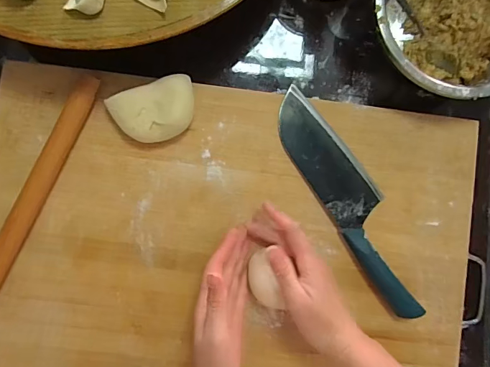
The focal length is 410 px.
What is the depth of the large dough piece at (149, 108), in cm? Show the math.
Opposite edges: (109, 114), (192, 86)
Actual span parallel to the image plane ≈ 9.8 cm
Span in pixels = √((192 − 109)² + (114 − 86)²) = 88 px
Distance from the camera = focal length × actual span / span in pixels = 410 × 9.8 / 88 = 45.7 cm
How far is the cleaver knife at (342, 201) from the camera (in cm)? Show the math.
Opposite edges: (285, 94), (424, 315)
Actual span parallel to the image plane ≈ 30.3 cm
Span in pixels = √((424 − 285)² + (315 − 94)²) = 261 px
Distance from the camera = focal length × actual span / span in pixels = 410 × 30.3 / 261 = 47.6 cm
